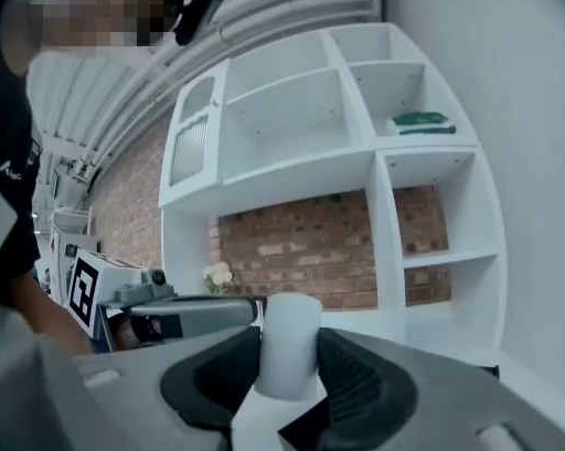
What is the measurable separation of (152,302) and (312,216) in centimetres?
63.5

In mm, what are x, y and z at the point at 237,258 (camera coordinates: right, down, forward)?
(-221, 161, 796)

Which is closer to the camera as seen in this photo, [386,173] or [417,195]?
[386,173]

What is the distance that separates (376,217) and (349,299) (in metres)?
0.355

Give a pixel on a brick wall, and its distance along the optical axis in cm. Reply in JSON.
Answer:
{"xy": [310, 242], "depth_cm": 68.5}

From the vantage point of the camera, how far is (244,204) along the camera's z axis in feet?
2.157

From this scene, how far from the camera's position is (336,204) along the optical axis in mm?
672

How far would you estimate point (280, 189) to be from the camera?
0.547m

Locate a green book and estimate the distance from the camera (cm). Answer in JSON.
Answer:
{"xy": [418, 124], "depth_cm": 32.6}

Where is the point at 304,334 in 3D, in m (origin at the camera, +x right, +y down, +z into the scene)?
(0.014, 0.073, 0.097)

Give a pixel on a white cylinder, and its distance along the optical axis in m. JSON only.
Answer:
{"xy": [292, 325], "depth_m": 0.099}

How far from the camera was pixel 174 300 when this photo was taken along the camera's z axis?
0.143 metres

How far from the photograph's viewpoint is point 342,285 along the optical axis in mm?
611

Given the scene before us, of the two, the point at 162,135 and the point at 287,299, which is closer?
the point at 287,299

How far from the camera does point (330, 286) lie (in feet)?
2.055

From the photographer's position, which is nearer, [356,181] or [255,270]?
[356,181]

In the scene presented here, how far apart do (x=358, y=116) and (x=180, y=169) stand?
0.599 meters

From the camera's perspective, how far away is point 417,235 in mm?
543

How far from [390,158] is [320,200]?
0.370m

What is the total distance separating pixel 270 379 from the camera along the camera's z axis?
0.283 ft
